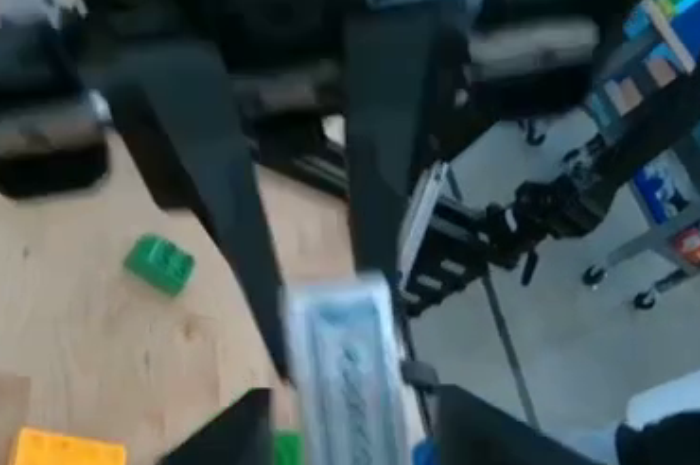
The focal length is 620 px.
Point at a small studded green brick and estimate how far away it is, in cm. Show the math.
Pixel: (157, 261)
Endpoints: (133, 246), (188, 279)
Size in the image = sqrt((188 - 133)^2 + (279 - 246)^2) = 64 px
Physical size ≈ 4.9 cm
Depth = focal length * physical size / size in the image = 620 * 4.9 / 64 = 47.5 cm
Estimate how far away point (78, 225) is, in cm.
46.5
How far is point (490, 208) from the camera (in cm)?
88.8
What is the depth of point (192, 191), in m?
0.140
